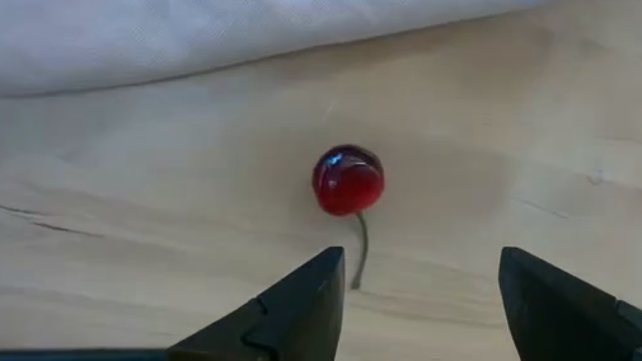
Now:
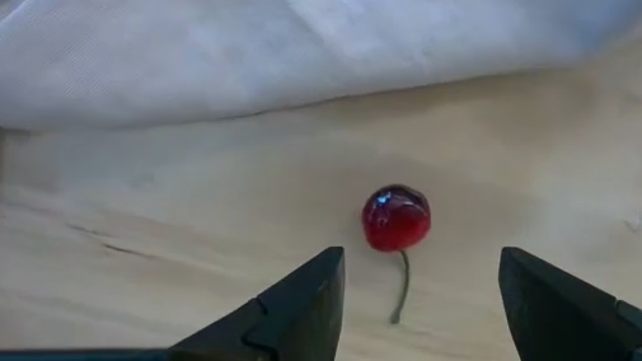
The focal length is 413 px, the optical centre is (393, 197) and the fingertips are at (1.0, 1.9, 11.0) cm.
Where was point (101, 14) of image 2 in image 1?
out of view
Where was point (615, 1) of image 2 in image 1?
out of view
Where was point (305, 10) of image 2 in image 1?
out of view
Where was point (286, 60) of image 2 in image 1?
[215, 13]
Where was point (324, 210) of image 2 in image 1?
[274, 176]
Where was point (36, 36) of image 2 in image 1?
out of view
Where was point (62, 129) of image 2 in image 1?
out of view
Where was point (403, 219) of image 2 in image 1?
[356, 181]
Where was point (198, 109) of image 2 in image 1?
[125, 73]
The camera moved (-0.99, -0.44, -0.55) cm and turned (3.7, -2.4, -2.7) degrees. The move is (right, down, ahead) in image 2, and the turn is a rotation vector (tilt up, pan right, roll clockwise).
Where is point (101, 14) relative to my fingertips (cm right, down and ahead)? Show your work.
Same point in image 1: out of view, so can't triangulate
Estimated depth ≈ 11.3 cm
Right of the camera = (x − centre x) × depth ÷ focal length = (101 − 393) × 11.3 ÷ 413 = -8.0 cm
Down from the camera = (y − centre y) × depth ÷ focal length = (14 − 197) × 11.3 ÷ 413 = -5.0 cm
From the fingertips = (right, down, depth) − fingertips = (-8.0, -5.0, 11.3) − (1.0, 1.9, 11.0) = (-9.0, -6.9, 0.3) cm
Between the fingers? no
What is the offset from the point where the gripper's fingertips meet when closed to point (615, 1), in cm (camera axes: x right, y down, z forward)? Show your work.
Same point in image 1: out of view, so can't triangulate
Estimated depth ≈ 11.8 cm
Right of the camera = (x − centre x) × depth ÷ focal length = (615 − 393) × 11.8 ÷ 413 = 6.3 cm
Down from the camera = (y − centre y) × depth ÷ focal length = (1 − 197) × 11.8 ÷ 413 = -5.6 cm
From the fingertips = (right, down, depth) − fingertips = (6.3, -5.6, 11.8) − (1.0, 1.9, 11.0) = (5.3, -7.5, 0.8) cm
Between the fingers? no
